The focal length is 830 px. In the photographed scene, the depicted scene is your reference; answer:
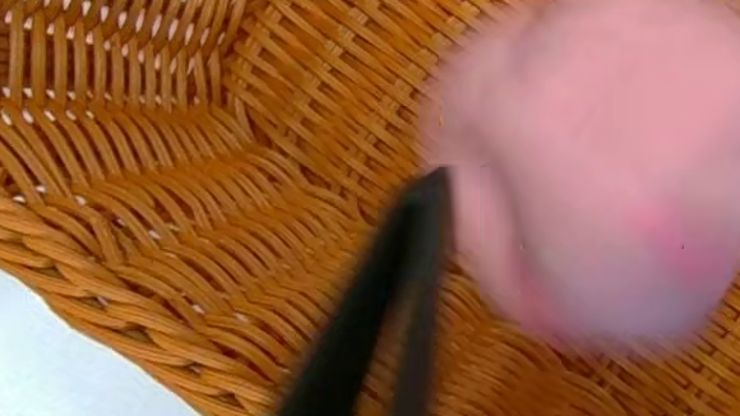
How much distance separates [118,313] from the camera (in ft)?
0.61

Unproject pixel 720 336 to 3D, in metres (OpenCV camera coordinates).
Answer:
(0.108, 0.040, 0.240)

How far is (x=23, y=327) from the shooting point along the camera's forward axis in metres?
0.33

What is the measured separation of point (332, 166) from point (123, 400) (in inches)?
4.62

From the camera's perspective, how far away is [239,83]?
0.961 feet

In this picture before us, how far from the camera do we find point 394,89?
0.28m

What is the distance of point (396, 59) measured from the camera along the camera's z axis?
28.0 centimetres

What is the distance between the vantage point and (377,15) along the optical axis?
28.2 centimetres

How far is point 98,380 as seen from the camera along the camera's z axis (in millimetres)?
319

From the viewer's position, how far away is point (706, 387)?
240mm

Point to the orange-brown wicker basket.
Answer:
[124,77]

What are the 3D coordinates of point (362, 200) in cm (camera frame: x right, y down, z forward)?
(-0.1, -0.2, 27.8)

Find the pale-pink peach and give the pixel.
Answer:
(618, 128)
